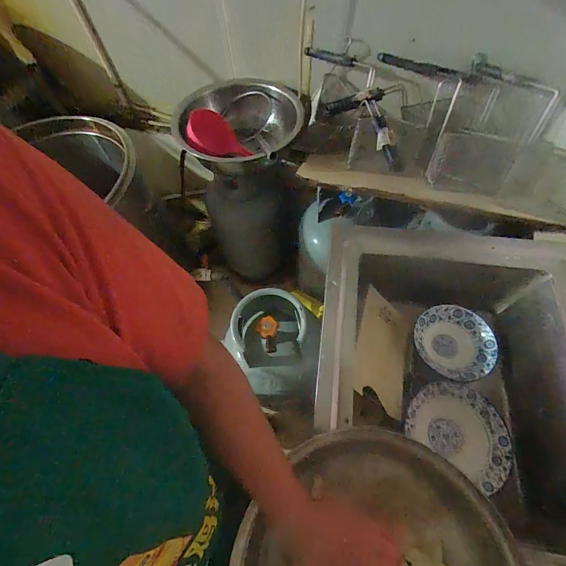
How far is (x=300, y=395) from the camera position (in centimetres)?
81.5

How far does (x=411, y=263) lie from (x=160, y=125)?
1142 mm

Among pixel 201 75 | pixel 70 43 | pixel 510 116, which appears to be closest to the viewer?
pixel 510 116

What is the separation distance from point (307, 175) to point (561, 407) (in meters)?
0.780

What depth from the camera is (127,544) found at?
0.722 ft

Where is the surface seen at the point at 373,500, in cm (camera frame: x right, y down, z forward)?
(13.4, 32.3, 46.0)

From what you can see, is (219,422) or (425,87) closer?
(219,422)

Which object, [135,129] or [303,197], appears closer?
[303,197]

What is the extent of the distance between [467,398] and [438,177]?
0.614 metres

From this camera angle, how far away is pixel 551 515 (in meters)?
0.573

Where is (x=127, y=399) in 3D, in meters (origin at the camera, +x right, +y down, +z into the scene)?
(-0.103, 0.076, 0.203)

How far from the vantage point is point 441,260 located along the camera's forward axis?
2.413 feet

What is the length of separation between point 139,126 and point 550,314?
1589 millimetres

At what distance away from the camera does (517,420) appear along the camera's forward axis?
2.266 ft

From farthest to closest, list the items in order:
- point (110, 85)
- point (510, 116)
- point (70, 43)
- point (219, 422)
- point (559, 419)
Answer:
point (110, 85) → point (70, 43) → point (510, 116) → point (559, 419) → point (219, 422)

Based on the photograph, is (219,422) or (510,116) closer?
(219,422)

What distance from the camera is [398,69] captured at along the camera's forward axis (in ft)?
2.631

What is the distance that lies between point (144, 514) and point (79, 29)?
1.528 m

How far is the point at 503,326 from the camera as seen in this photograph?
0.764 m

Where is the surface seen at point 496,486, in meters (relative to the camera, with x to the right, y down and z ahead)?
(0.449, 0.430, 0.650)

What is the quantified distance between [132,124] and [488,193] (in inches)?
55.63

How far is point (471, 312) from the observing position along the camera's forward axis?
81.0cm

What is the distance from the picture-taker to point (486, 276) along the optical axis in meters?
0.735
